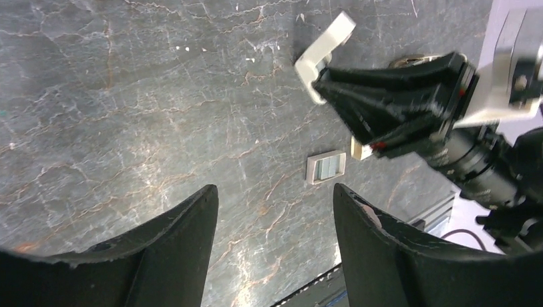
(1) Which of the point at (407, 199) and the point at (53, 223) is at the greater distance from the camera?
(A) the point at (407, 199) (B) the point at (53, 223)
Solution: (A) the point at (407, 199)
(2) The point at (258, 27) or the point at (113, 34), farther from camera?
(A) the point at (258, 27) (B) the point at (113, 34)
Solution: (A) the point at (258, 27)
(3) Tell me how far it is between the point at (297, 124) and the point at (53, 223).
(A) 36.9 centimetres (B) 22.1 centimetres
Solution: (B) 22.1 centimetres
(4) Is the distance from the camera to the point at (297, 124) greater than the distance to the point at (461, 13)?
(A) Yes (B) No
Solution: (B) No
